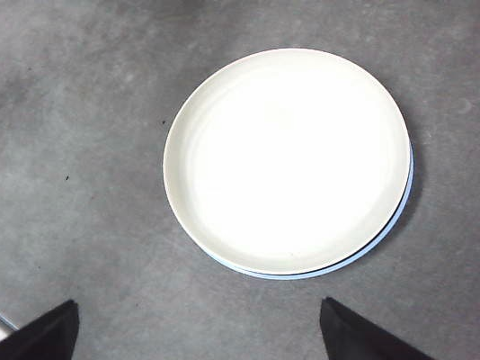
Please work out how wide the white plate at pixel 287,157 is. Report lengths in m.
approx. 0.211 m
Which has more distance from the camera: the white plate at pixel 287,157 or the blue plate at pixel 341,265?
the white plate
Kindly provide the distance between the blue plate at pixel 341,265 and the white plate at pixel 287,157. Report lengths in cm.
approx. 11.1 cm
